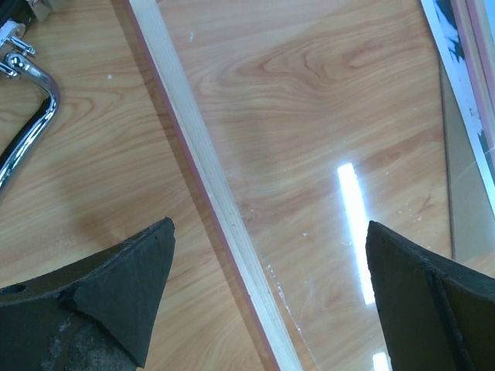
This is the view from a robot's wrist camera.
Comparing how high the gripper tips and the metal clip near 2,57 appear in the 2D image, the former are lower.
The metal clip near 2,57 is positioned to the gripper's left.
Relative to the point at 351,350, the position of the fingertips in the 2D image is higher.
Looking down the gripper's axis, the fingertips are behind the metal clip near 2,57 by 7.6 centimeters.
